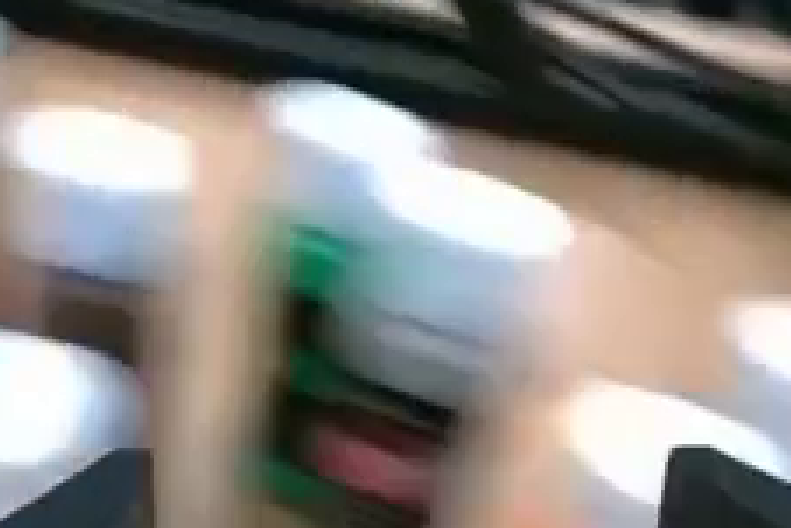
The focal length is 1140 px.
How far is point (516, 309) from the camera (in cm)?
21.8
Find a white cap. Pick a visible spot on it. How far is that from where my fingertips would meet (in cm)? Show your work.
Where the fingertips would meet: pixel (405, 490), depth ≈ 10.9 cm
White cap: pixel (106, 166), depth ≈ 21.1 cm
Forward = object depth - fingertip depth = 21.1 - 10.9 = 10.2 cm
Right of the fingertips ≈ -4.6 cm
Down from the fingertips ≈ -4.3 cm
Total distance = √(forward² + right² + down²) = √(10.2² + (-4.6)² + (-4.3)²) = 12.0 cm
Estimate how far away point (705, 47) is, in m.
0.556
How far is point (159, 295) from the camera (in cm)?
22.4
